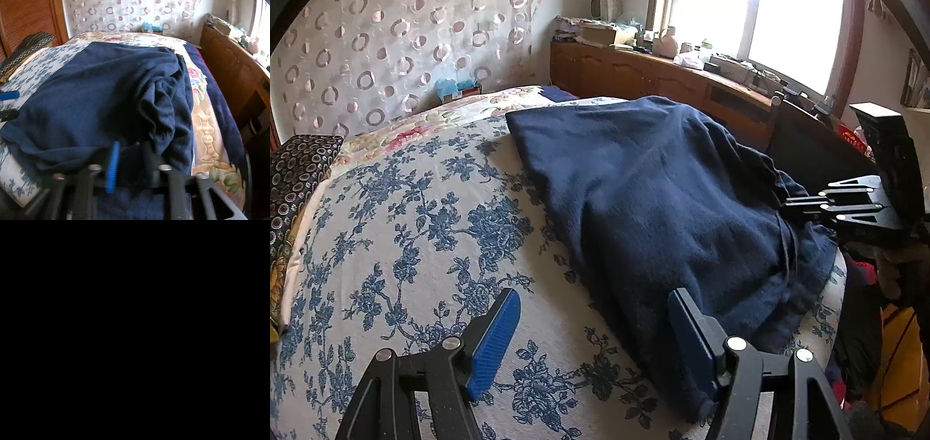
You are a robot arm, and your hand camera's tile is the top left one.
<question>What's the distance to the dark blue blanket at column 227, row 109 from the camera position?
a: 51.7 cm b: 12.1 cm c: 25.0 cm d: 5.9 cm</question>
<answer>a</answer>
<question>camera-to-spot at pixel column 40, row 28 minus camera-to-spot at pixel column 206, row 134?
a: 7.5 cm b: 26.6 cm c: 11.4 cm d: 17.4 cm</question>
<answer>b</answer>
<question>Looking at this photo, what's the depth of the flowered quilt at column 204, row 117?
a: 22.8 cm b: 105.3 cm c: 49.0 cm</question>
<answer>c</answer>
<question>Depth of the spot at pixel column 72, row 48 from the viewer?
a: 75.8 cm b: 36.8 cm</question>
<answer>b</answer>
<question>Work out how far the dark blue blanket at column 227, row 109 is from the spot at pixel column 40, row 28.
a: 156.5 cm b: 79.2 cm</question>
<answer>a</answer>
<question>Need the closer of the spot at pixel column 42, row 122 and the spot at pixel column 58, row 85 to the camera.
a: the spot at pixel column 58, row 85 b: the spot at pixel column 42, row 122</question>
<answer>b</answer>
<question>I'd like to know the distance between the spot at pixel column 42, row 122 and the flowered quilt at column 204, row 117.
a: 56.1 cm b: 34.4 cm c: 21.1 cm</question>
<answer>a</answer>
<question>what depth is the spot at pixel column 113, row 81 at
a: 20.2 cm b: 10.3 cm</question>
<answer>a</answer>
